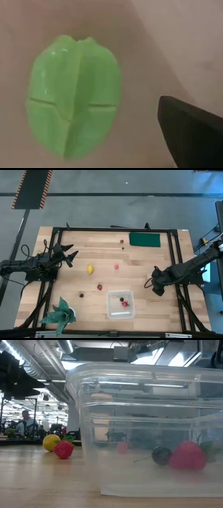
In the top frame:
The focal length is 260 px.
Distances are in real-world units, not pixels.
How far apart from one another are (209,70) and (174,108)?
0.288 feet

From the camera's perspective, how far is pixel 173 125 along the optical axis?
0.105 meters

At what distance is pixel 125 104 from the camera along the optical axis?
18.0 centimetres

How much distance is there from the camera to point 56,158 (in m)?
0.186

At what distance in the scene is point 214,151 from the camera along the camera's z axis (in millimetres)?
85

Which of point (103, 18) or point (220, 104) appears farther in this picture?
point (220, 104)

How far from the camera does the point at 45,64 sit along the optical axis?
129 mm

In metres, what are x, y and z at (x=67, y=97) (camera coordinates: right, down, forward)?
(-0.022, 0.007, 0.130)

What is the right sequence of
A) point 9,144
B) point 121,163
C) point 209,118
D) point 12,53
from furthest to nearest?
1. point 121,163
2. point 9,144
3. point 12,53
4. point 209,118

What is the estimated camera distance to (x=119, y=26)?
0.159 m

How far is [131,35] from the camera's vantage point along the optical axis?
0.163 metres

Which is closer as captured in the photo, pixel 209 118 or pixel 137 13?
pixel 209 118

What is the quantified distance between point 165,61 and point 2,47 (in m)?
0.102

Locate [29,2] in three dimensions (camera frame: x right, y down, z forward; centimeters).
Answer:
(-4.7, -4.7, 14.4)

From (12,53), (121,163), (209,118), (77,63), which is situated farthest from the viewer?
(121,163)

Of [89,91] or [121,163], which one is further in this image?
[121,163]

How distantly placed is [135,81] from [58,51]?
64 millimetres

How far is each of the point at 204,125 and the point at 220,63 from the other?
0.104 m

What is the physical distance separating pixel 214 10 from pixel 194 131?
0.100 m

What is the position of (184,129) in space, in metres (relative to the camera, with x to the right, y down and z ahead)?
(0.024, 0.015, 0.099)

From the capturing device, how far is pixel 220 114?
7.68 inches

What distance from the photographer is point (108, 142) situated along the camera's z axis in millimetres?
189

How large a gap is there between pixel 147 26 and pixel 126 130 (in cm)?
7.2
